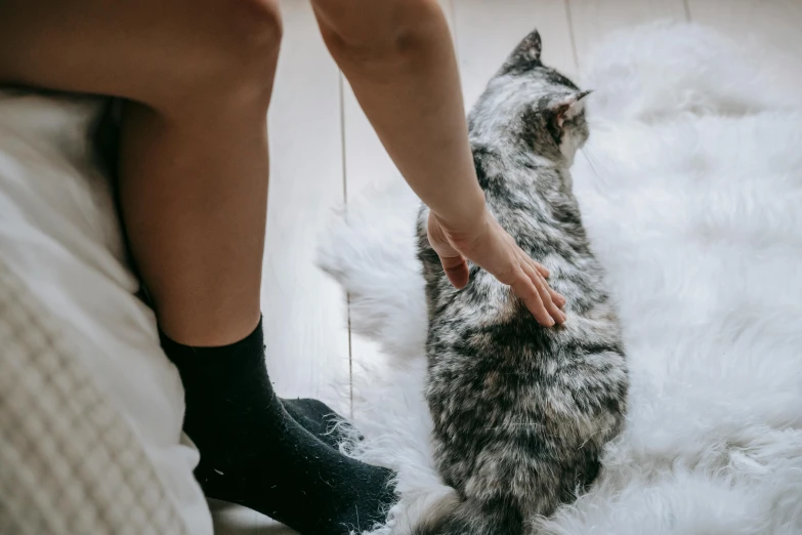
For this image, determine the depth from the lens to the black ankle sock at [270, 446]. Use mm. Somewhere near 869 mm.
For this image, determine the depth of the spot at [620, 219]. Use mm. Somewhere near 1112 mm.
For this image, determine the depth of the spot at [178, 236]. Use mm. Somewhere near 734 mm.
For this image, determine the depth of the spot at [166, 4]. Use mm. Somewhere near 669 mm.
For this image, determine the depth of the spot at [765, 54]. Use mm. Somewhere near 1289 mm.
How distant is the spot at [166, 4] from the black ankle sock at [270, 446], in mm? Around 391 mm, point to point.
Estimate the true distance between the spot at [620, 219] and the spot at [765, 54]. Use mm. Close to 364 mm.
